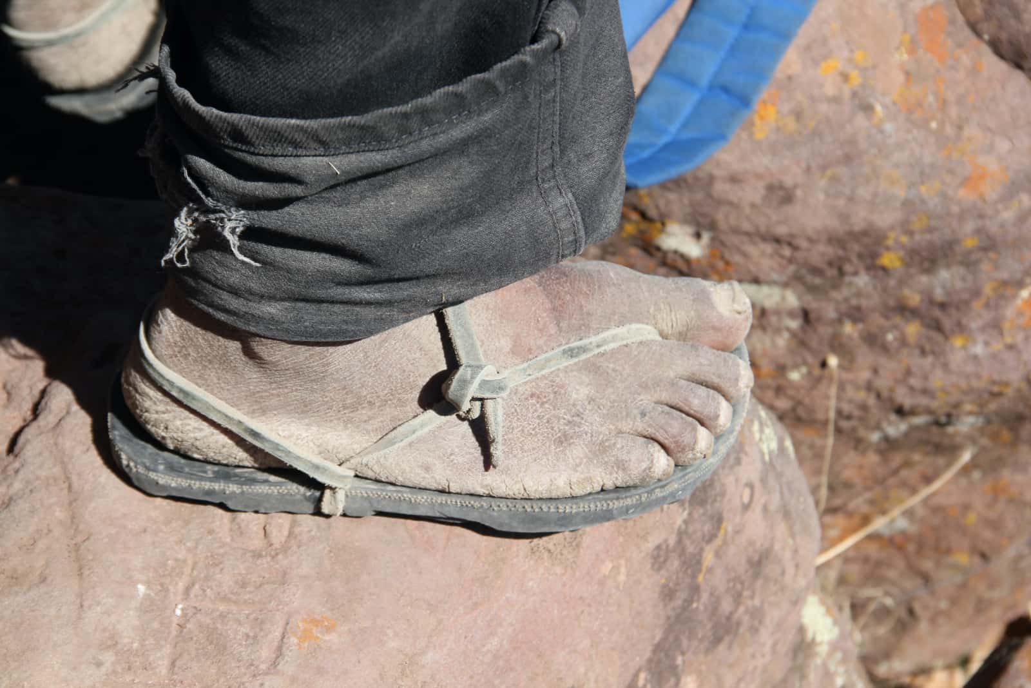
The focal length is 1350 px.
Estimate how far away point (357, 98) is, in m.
0.448
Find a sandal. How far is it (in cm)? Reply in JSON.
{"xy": [376, 495], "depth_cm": 55.6}
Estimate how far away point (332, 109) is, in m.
0.450
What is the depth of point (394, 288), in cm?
50.5
